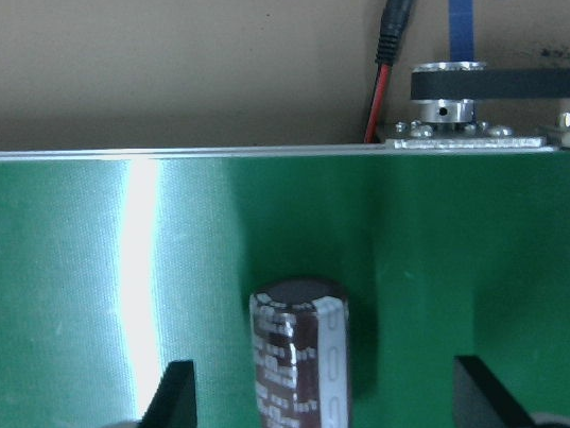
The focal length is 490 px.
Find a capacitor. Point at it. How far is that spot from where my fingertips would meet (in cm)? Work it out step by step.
Where the fingertips would meet: at (322, 374), depth ≈ 16.0 cm
Capacitor: at (299, 314), depth ≈ 14.6 cm
Forward = object depth − fingertip depth = 14.6 − 16.0 = -1.4 cm
Right of the fingertips ≈ -0.8 cm
Down from the fingertips ≈ -2.3 cm
Distance = √(forward² + right² + down²) = √((-1.4)² + (-0.8)² + (-2.3)²) = 2.8 cm
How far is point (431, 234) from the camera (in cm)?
16.1
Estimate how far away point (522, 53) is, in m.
0.210
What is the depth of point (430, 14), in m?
0.210
